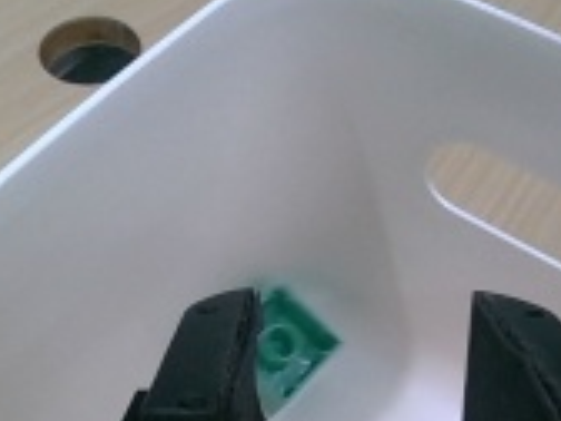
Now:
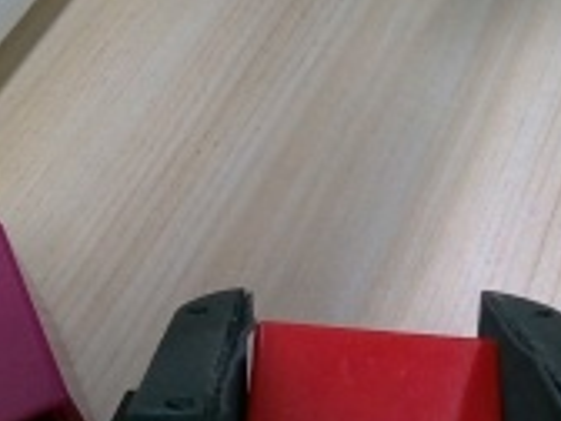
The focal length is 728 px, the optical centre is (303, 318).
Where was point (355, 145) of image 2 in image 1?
out of view
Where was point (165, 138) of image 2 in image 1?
out of view
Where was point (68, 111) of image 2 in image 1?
out of view
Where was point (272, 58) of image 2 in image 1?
out of view
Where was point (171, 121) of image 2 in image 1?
out of view
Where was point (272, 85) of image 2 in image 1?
out of view
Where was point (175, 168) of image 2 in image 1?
out of view
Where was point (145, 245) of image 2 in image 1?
out of view
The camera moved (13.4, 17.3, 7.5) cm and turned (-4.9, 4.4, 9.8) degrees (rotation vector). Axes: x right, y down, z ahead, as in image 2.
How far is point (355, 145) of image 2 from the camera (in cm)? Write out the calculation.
In image 1: out of view, so can't triangulate
Estimated depth ≈ 14.7 cm
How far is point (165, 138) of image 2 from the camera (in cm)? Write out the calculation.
In image 1: out of view, so can't triangulate
Estimated depth ≈ 14.5 cm
